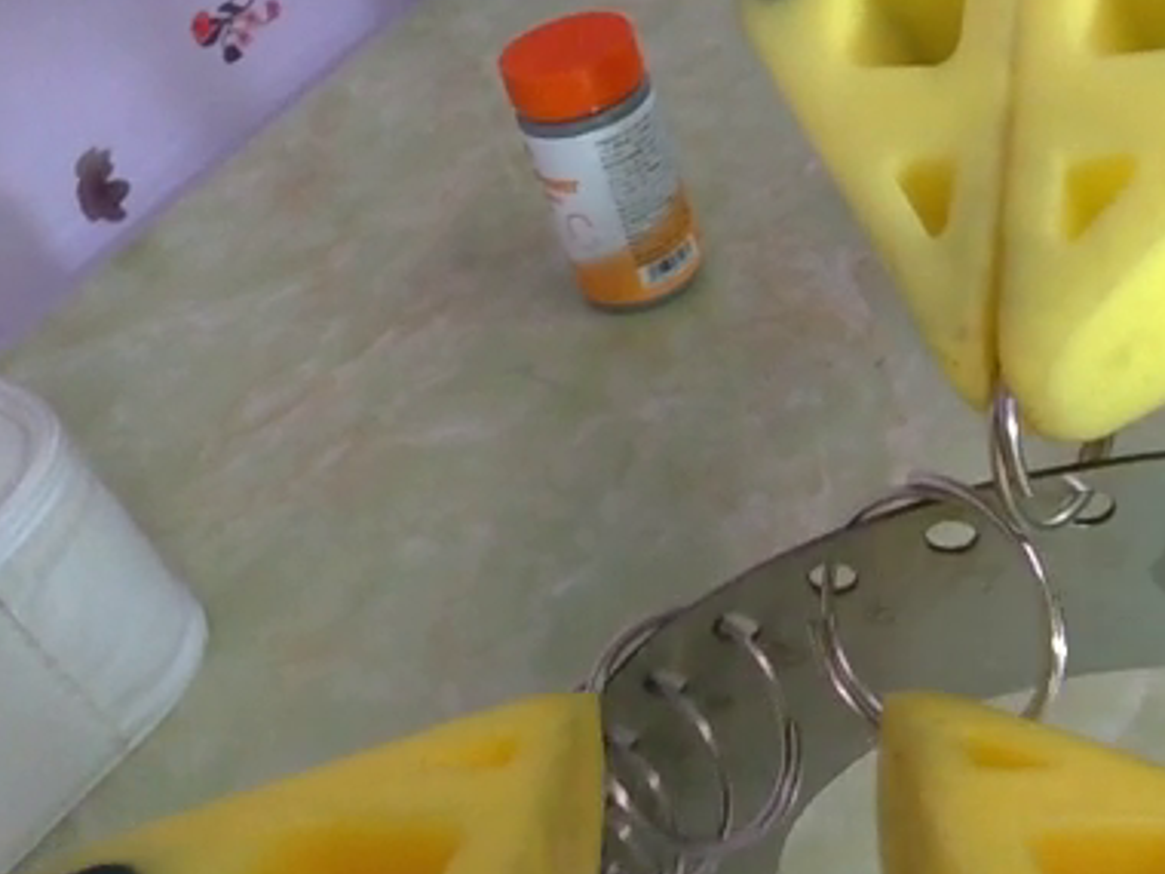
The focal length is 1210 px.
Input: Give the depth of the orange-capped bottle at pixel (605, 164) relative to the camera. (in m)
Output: 0.445 m.
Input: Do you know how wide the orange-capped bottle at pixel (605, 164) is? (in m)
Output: 0.050 m.
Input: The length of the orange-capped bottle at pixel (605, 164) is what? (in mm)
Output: 114 mm.
